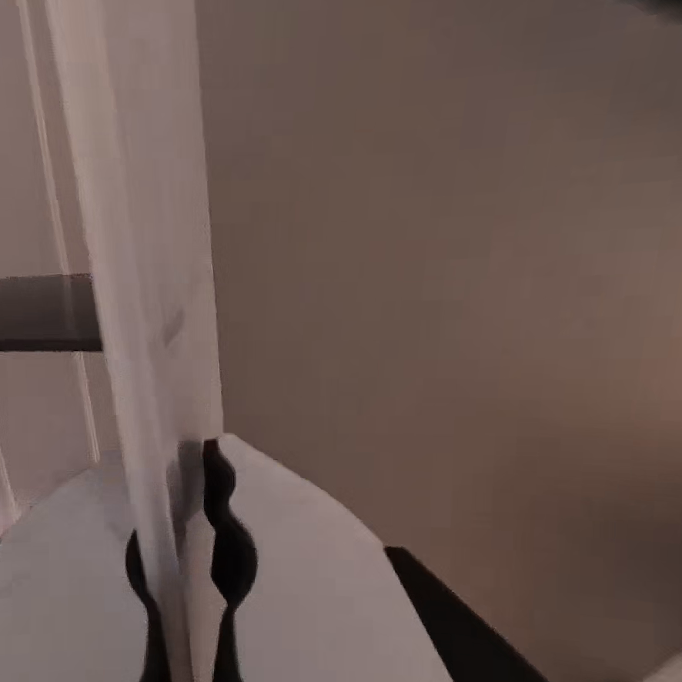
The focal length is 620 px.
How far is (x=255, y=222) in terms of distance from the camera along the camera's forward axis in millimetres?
412

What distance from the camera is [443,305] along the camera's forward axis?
0.370 meters

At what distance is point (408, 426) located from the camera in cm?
37.0

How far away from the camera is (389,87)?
39.0cm

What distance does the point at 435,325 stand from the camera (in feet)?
1.214

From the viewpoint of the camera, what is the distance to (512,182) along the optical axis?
1.194ft

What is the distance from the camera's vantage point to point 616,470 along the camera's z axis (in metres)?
0.334
